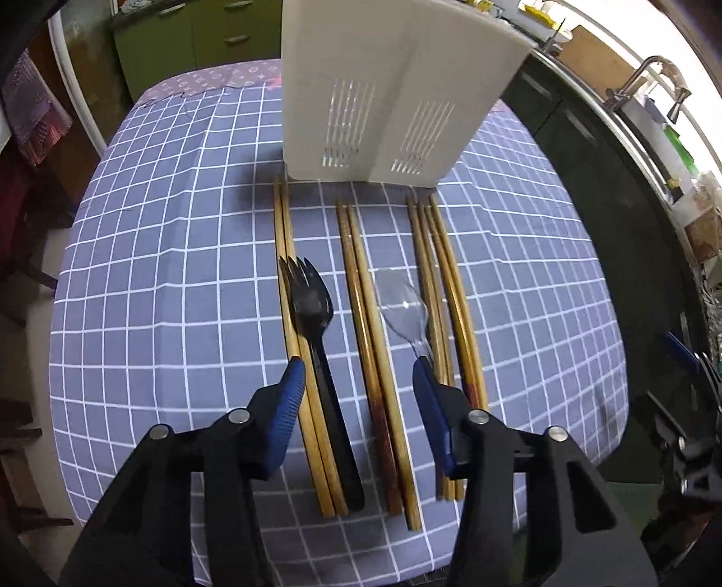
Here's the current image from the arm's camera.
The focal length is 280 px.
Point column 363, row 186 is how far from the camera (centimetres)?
21.5 centimetres

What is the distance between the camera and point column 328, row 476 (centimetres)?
13.7 centimetres

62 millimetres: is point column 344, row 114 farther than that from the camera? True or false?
true

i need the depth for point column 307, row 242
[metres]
0.189 metres

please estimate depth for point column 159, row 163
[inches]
7.5 inches

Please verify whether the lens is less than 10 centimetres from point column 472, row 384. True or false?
false

